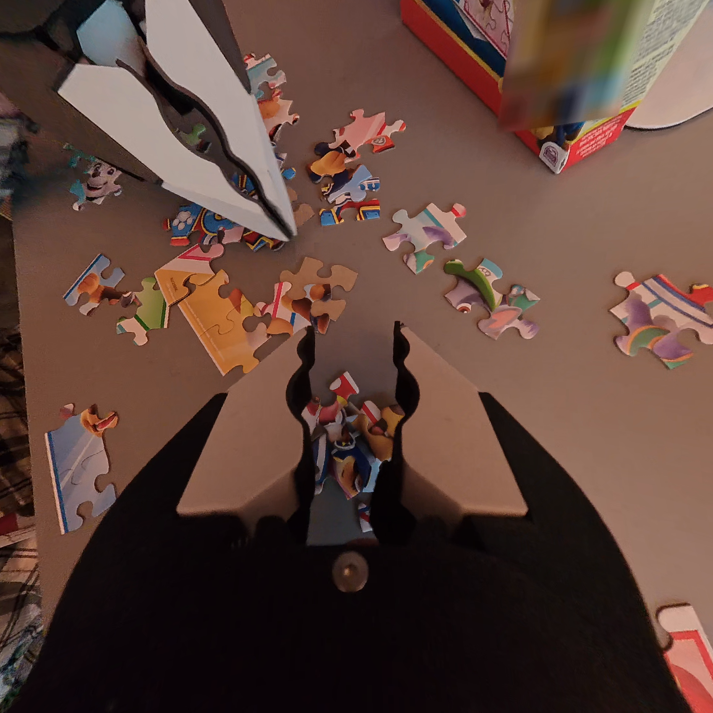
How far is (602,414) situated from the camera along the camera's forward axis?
0.494ft

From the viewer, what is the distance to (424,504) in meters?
0.070

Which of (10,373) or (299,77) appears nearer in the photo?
(299,77)

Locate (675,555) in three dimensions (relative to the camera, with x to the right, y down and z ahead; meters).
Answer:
(0.136, 0.085, 0.133)

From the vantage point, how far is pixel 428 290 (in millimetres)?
182

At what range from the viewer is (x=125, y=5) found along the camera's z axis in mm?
122

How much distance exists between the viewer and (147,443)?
18.8 centimetres

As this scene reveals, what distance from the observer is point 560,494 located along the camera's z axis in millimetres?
66

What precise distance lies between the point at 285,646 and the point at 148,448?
0.189 m

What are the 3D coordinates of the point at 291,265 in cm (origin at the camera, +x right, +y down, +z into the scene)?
(-4.3, -6.0, 20.2)

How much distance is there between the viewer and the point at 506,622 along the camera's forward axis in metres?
0.044

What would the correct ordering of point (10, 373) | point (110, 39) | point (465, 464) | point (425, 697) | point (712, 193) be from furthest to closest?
point (10, 373), point (712, 193), point (110, 39), point (465, 464), point (425, 697)

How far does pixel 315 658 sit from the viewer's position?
41mm

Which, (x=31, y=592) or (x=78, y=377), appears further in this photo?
(x=31, y=592)

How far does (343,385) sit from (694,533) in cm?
17.0

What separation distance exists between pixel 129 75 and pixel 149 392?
16.0cm

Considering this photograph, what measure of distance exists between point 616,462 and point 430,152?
207 millimetres

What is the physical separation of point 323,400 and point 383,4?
1.026 ft

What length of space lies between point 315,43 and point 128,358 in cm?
28.2

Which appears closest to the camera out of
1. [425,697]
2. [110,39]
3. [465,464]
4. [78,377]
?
[425,697]

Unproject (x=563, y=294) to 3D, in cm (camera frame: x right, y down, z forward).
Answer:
(11.2, -3.4, 16.8)

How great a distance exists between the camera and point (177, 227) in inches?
8.89

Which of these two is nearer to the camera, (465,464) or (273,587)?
(273,587)
